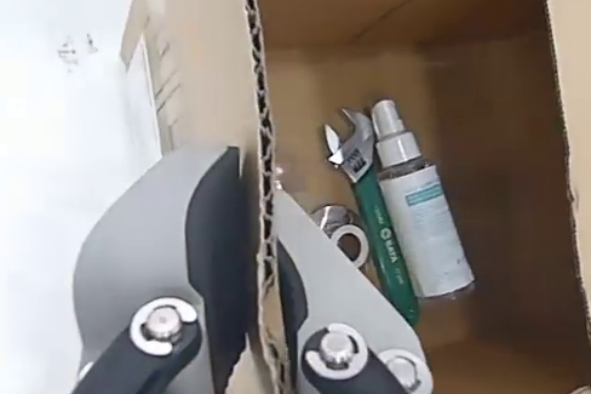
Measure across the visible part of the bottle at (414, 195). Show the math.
True size ≈ 11.6 cm
Edge pixels: (382, 101), (449, 296)
Apparent size = √((449 - 382)² + (296 - 101)²) = 206 px
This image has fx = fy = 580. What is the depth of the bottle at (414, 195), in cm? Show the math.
Depth = focal length · true size / apparent size = 580 · 11.6 / 206 = 32.7 cm
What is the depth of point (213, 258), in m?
0.104
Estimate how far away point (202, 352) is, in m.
0.088
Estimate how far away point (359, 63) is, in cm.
35.1
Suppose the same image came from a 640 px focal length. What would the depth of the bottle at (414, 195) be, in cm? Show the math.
Depth = focal length · true size / apparent size = 640 · 11.6 / 206 = 36.0 cm
